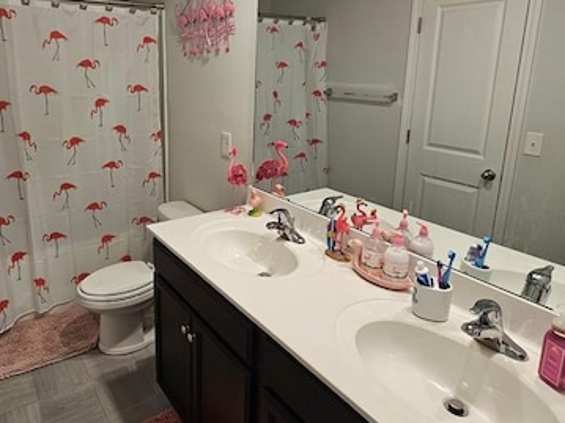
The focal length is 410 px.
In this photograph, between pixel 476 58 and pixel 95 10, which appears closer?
pixel 476 58

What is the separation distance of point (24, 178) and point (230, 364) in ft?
5.18

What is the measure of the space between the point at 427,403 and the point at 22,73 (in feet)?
7.20

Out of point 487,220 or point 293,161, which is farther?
point 293,161

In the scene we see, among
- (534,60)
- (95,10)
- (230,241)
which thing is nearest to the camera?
(534,60)

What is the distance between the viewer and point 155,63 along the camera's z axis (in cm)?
231

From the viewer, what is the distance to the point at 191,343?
4.96 ft

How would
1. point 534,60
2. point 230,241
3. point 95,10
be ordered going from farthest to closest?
point 95,10, point 230,241, point 534,60

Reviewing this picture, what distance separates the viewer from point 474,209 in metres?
1.30

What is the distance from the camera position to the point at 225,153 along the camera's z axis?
2044mm

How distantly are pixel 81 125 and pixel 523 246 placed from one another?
210cm

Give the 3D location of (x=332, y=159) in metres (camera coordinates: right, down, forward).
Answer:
(0.18, -0.22, 1.66)

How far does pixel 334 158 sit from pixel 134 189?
1426 mm

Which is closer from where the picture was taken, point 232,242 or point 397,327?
point 397,327

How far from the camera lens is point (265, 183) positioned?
189cm

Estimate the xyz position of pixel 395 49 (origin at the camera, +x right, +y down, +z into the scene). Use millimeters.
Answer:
(357, -540, 1362)

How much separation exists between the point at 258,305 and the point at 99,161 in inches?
63.9

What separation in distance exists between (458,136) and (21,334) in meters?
2.38

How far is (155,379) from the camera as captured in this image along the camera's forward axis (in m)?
2.03

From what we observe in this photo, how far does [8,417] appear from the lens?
1722 millimetres

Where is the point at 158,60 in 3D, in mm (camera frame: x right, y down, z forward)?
(-774, -937, 2334)

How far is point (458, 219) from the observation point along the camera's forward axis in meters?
1.34

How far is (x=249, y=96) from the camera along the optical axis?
6.02 ft
